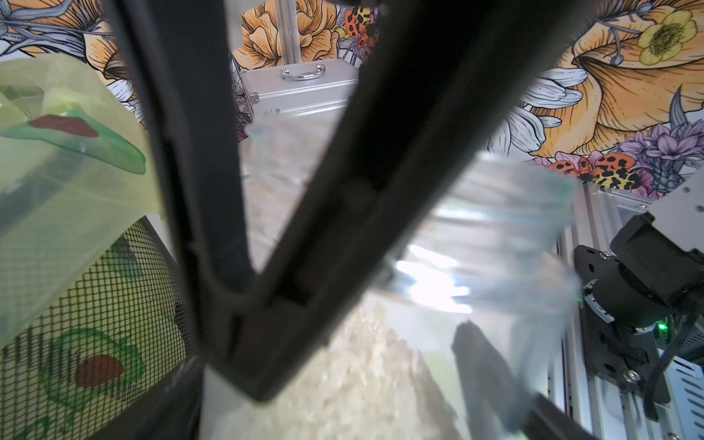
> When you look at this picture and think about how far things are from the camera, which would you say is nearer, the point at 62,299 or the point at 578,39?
the point at 62,299
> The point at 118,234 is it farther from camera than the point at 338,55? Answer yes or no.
no
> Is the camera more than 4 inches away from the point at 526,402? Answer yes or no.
no
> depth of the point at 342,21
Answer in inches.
about 23.8 inches
